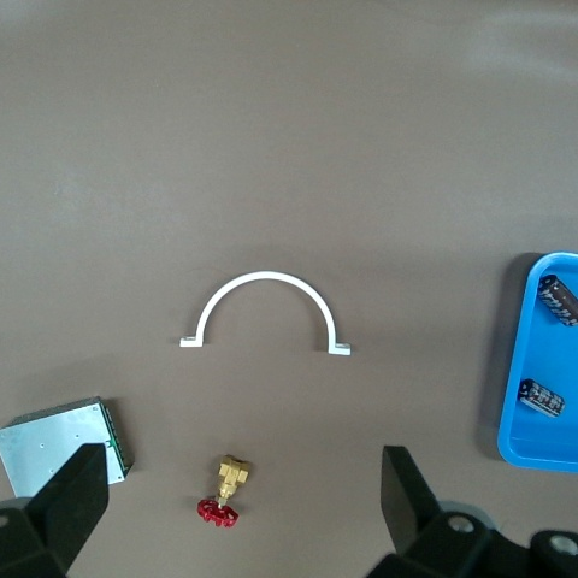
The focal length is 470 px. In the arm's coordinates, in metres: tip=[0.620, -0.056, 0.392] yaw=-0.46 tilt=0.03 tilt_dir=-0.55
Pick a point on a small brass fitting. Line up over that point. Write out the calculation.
Small brass fitting: pixel (234, 470)
Spot straight below the gripper: (254, 316)
Error right in the picture ≈ -0.029 m
Error up in the picture ≈ -0.185 m
Picture right, in the arm's axes = (cos(yaw), sin(yaw)) = (cos(-0.46), sin(-0.46)) = (0.896, -0.444)
Picture up, in the arm's axes = (-sin(yaw), cos(yaw)) = (0.444, 0.896)
Move = error right × picture right + error up × picture up = -0.029 × (0.896, -0.444) + (-0.185) × (0.444, 0.896) = (-0.108, -0.153) m
Target = tip + move = (0.620, -0.056) + (-0.108, -0.153) = (0.512, -0.209) m
Length of the move = √((-0.108)² + (-0.153)²) = 0.187 m
Lined up before the move (within 0.02 m)? 0.187 ≥ 0.02, so no
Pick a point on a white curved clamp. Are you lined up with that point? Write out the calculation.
White curved clamp: pixel (188, 342)
Spot straight below the gripper: (254, 316)
Error right in the picture ≈ -0.077 m
Error up in the picture ≈ -0.026 m
Picture right, in the arm's axes = (cos(yaw), sin(yaw)) = (cos(-0.46), sin(-0.46)) = (0.896, -0.444)
Picture up, in the arm's axes = (-sin(yaw), cos(yaw)) = (0.444, 0.896)
Move = error right × picture right + error up × picture up = -0.077 × (0.896, -0.444) + (-0.026) × (0.444, 0.896) = (-0.081, 0.011) m
Target = tip + move = (0.620, -0.056) + (-0.081, 0.011) = (0.539, -0.045) m
Length of the move = √((-0.081)² + 0.011²) = 0.082 m
Lined up (within 0.02 m)? 0.082 ≥ 0.02, so no
